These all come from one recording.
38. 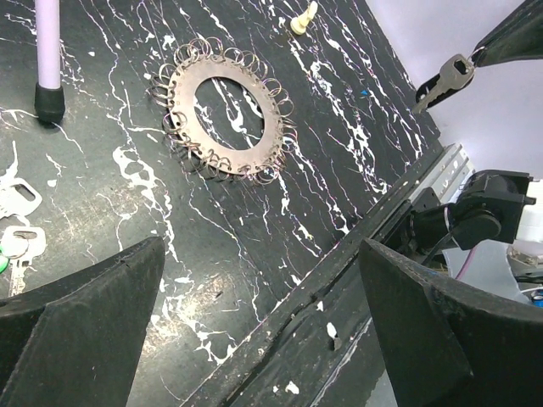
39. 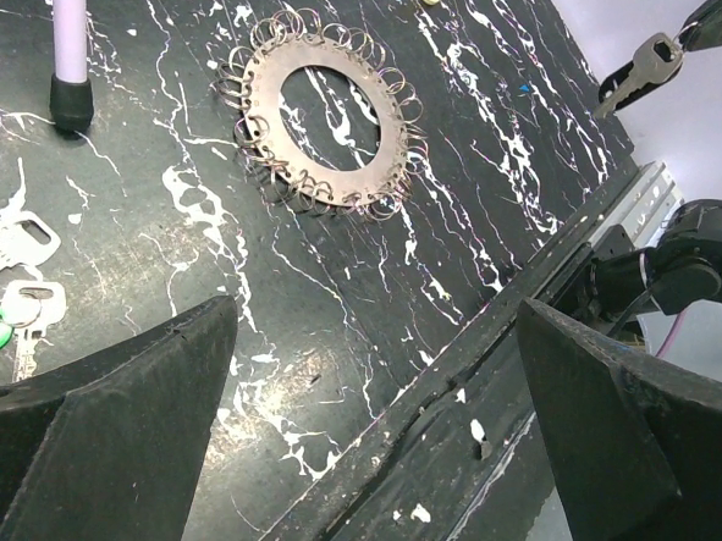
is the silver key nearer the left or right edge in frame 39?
Left.
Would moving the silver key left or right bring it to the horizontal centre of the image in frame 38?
Right.
